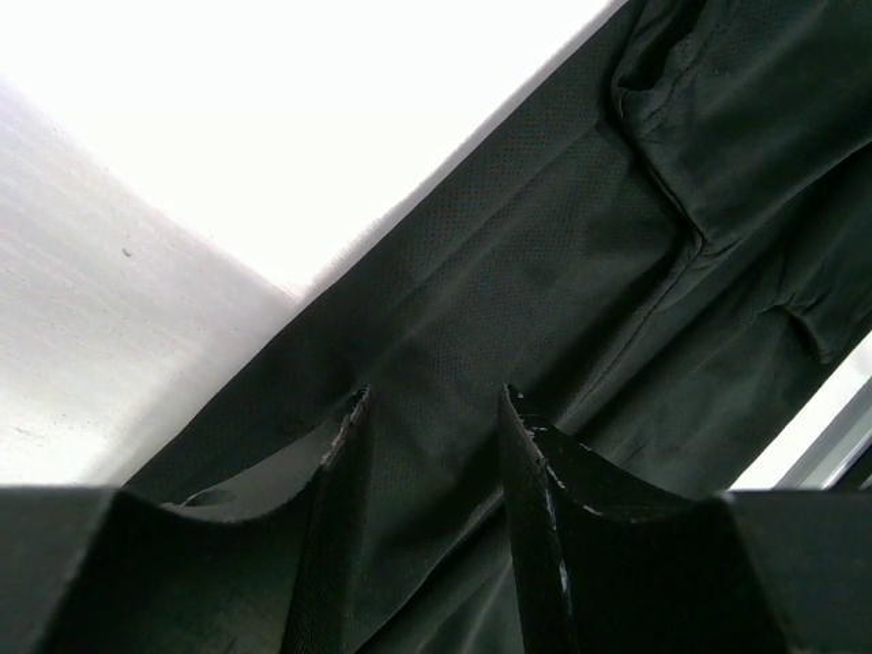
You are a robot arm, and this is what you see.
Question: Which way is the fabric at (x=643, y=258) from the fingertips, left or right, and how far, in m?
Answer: Right by 0.071 m

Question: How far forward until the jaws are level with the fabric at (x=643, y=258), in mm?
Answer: 52 mm

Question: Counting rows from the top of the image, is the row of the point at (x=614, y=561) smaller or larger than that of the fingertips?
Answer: Larger

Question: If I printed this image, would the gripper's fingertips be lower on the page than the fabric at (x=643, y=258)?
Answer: Yes

